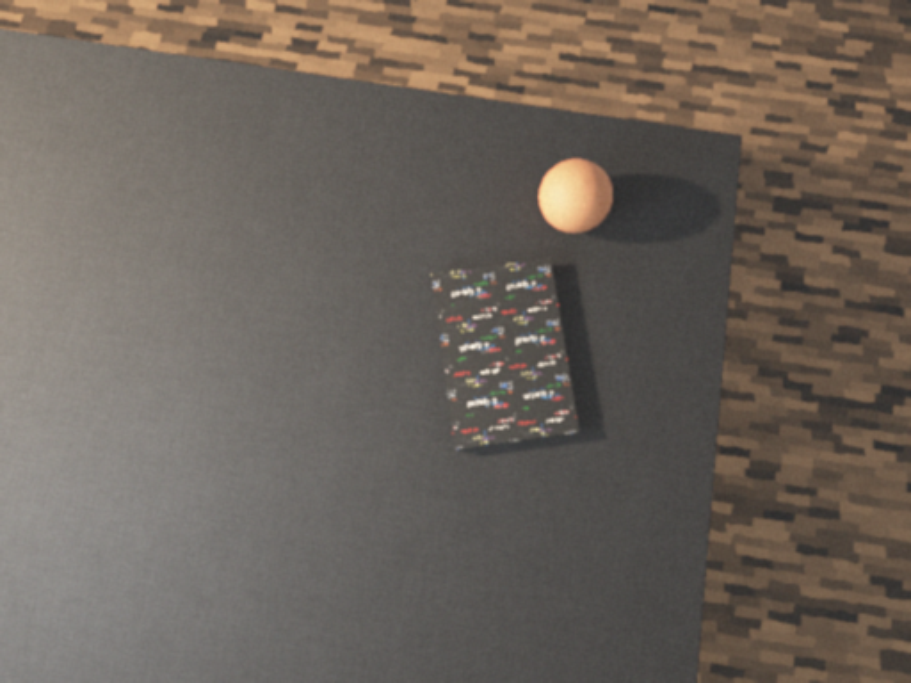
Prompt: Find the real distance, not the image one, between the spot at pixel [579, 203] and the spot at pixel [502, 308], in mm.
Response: 121

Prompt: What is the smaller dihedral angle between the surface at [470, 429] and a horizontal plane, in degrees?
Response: 0

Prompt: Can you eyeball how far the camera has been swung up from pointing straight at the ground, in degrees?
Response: 10

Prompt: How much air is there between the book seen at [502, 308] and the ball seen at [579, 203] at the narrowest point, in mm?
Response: 29

